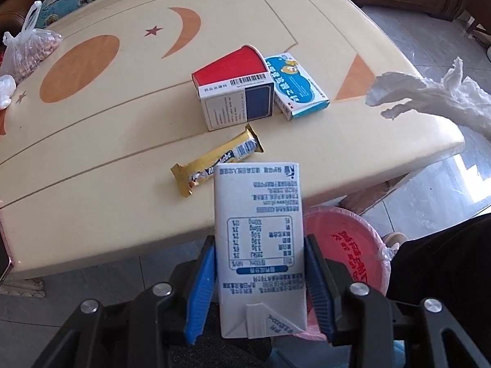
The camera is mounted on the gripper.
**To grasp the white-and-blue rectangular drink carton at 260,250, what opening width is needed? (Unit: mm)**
39 mm

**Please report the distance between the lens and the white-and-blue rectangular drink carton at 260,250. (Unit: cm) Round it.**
11 cm

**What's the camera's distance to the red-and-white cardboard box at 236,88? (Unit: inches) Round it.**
10 in

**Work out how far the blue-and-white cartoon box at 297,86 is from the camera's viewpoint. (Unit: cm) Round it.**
31 cm

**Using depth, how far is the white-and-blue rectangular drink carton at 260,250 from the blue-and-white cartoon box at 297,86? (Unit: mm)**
262 mm

